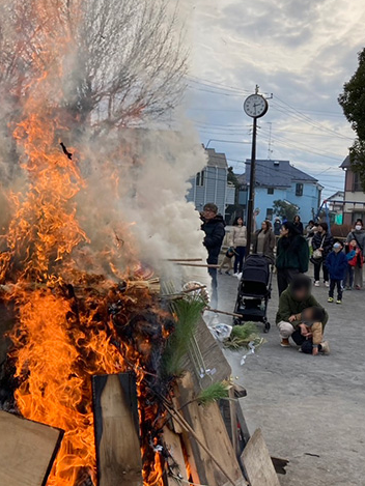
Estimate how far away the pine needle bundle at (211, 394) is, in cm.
382.2
